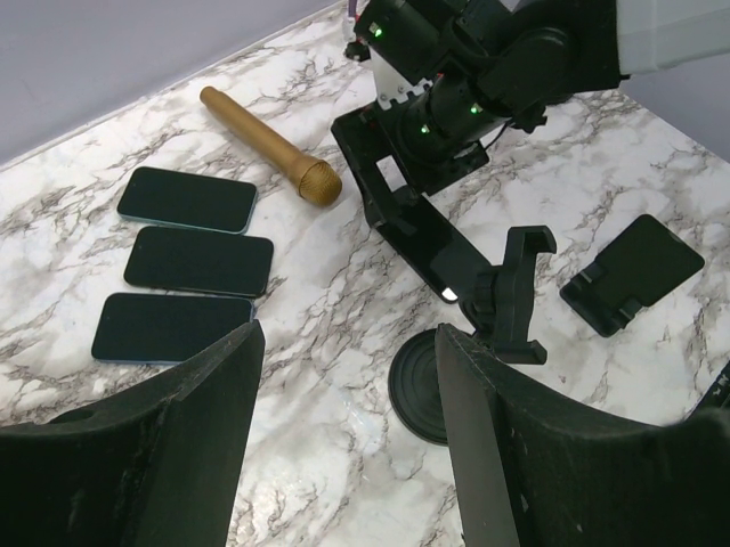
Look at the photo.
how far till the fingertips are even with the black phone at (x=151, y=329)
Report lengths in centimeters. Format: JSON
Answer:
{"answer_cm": 15.9}
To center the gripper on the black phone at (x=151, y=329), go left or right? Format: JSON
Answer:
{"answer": "left"}
